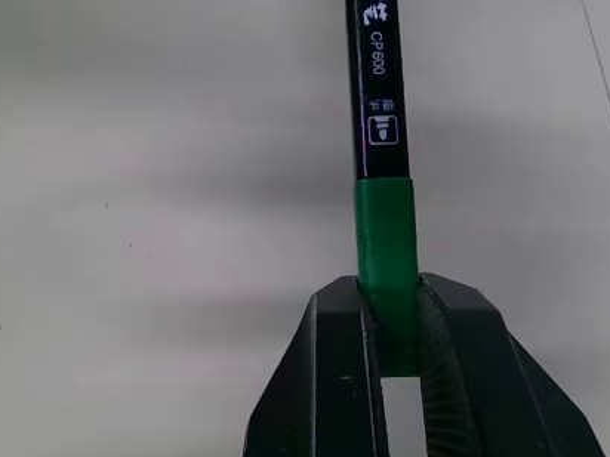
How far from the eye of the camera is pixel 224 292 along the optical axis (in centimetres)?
18.0

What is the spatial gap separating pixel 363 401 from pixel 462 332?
0.056ft

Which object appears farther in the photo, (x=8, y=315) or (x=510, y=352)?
(x=8, y=315)

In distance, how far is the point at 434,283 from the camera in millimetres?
89

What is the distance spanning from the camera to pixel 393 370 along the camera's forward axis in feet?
0.297

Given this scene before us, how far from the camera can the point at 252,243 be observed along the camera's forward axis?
0.615 feet

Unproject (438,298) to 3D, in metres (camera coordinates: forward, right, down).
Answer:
(0.082, 0.019, 0.010)

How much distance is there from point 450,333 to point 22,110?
16.2 cm

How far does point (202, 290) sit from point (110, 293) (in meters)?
0.027

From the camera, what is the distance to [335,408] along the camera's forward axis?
64 millimetres

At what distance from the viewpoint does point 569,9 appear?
0.289m

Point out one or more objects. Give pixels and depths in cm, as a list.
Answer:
- cap [384, 266]: 9.5 cm

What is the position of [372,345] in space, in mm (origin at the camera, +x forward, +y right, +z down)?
(72, 8, 15)

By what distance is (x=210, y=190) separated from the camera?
190 mm

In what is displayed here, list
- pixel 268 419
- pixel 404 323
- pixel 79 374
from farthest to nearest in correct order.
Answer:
pixel 79 374 → pixel 404 323 → pixel 268 419

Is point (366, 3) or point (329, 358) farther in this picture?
point (366, 3)

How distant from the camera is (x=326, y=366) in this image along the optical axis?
0.069 meters
